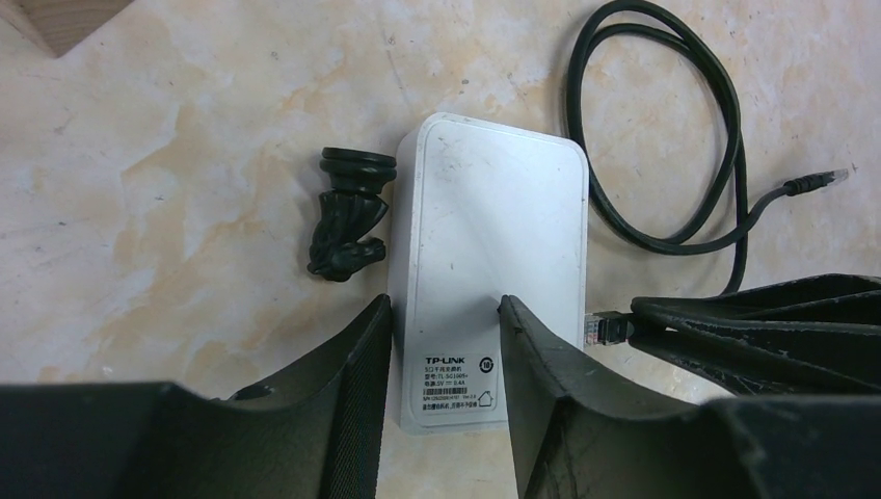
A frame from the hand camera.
How far do the fingertips need to slide left or right to match up with the white rectangular plastic switch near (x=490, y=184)?
Answer:
14 mm to the right.
In gripper-forward terms, how far away is the white rectangular plastic switch from the tips?
Answer:
Around 32 mm.
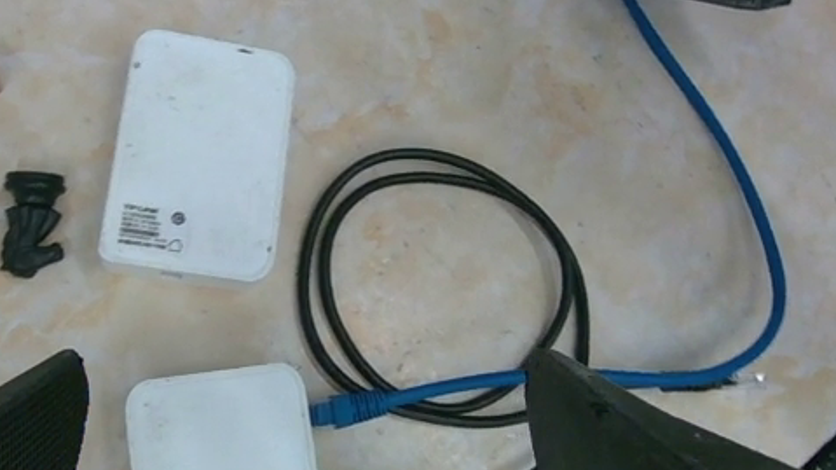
How far do the fingertips need to slide left or right to match up with the white rectangular plastic switch box near (x=189, y=228)?
Answer:
47 mm to the left.
In gripper-forward terms, how far away is the white rectangular plastic switch box near (x=189, y=228) from the tips?
Answer:
Around 128 mm.
